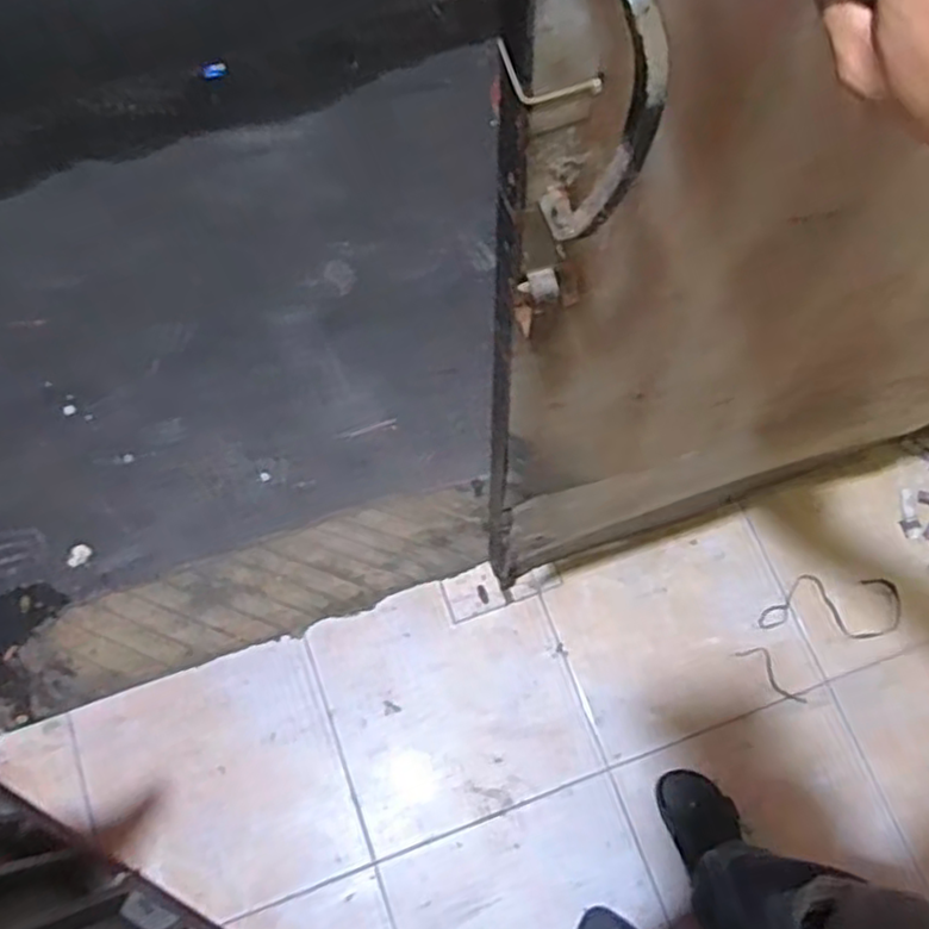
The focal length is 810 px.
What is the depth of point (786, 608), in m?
1.411
